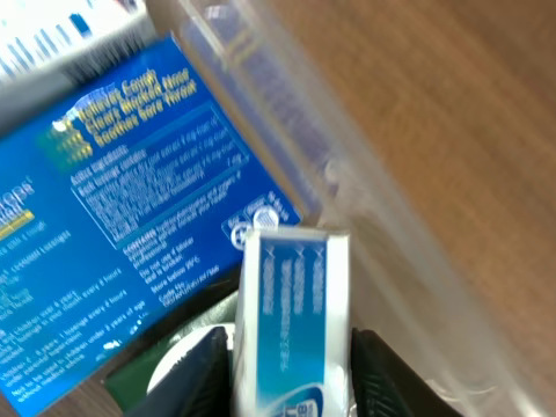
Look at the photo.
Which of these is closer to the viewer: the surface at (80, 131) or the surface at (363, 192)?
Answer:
The surface at (80, 131).
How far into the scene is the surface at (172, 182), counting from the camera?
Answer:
12.7 cm.
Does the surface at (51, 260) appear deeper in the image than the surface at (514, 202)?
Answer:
No.
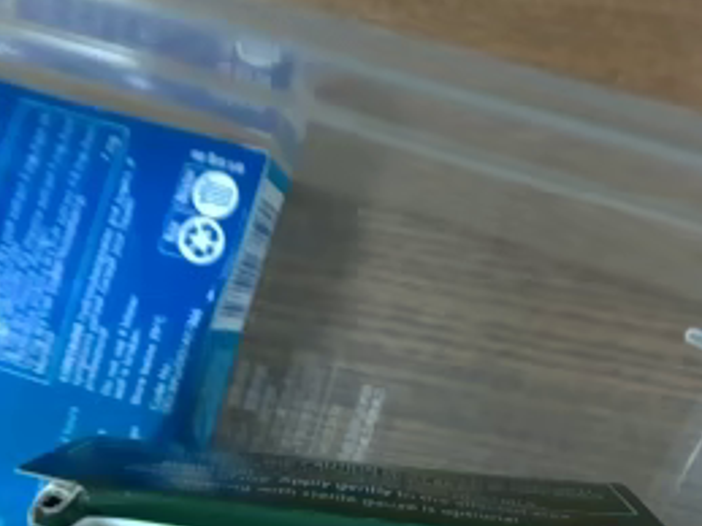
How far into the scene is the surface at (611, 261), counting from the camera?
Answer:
19.9 cm.
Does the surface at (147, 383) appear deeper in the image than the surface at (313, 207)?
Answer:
No.
